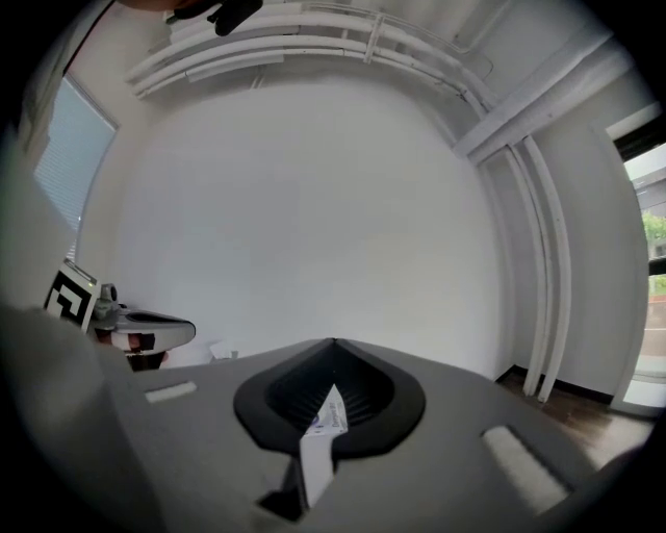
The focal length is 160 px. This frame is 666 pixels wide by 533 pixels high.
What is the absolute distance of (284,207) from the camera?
68.7cm

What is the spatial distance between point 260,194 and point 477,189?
4.879 feet

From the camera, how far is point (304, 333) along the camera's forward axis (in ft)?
2.13

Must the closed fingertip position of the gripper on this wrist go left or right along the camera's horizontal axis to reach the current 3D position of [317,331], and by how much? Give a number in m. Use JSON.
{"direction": "left", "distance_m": 0.077}

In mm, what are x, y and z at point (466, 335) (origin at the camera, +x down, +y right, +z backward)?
(454, 811, -768)

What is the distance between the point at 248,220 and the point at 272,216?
0.12m

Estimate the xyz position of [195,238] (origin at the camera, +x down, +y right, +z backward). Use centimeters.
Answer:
(-11.8, -68.8, -60.7)

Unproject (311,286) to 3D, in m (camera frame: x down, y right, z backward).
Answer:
(0.102, -0.109, -0.671)

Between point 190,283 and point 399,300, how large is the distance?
3.297ft

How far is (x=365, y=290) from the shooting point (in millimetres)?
702

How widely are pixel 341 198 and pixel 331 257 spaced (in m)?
0.30

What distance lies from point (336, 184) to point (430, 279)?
68.6 cm

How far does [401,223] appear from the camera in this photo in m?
0.76

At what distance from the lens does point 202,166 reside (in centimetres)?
64.1

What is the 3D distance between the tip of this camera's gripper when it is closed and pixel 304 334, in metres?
0.62

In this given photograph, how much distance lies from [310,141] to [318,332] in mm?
994

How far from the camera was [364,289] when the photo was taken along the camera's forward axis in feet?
2.31

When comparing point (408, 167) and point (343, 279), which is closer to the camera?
point (343, 279)

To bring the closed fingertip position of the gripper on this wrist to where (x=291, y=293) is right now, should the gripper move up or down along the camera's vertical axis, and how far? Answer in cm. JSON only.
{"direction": "down", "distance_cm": 7.6}

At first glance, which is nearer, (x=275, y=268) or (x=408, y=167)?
(x=275, y=268)

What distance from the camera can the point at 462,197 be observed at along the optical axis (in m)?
0.87

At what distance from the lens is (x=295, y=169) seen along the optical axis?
0.71m

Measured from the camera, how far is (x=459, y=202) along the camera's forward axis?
85.6 centimetres

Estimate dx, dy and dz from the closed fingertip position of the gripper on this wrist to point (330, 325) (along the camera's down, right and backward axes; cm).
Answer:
(22.2, -2.2, -56.1)
